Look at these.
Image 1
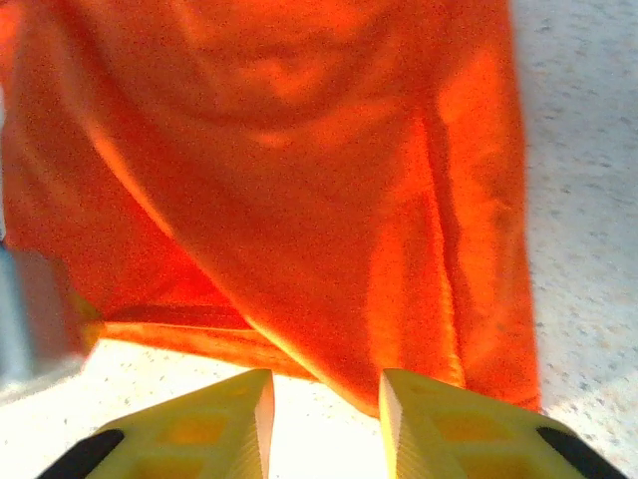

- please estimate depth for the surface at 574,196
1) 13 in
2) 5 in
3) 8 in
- 3) 8 in
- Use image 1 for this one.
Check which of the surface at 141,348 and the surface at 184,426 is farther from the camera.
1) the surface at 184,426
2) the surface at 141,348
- 2) the surface at 141,348
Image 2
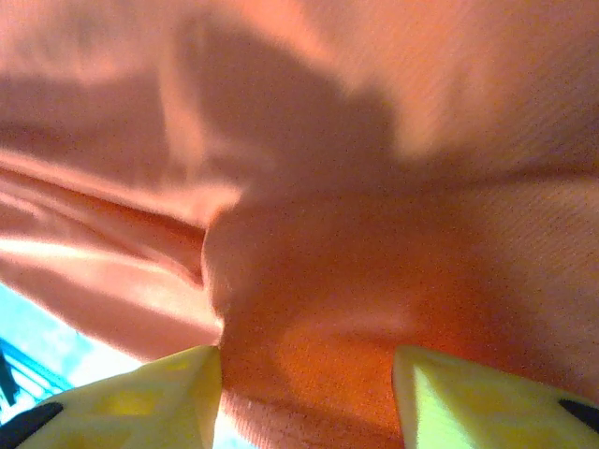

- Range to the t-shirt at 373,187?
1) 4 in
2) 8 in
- 1) 4 in
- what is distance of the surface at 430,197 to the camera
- 3 in.
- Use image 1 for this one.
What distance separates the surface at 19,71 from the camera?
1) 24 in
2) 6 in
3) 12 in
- 3) 12 in
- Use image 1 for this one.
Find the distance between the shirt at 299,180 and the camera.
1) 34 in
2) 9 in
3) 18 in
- 2) 9 in
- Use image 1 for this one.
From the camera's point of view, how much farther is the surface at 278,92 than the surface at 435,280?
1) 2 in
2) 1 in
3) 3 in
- 1) 2 in
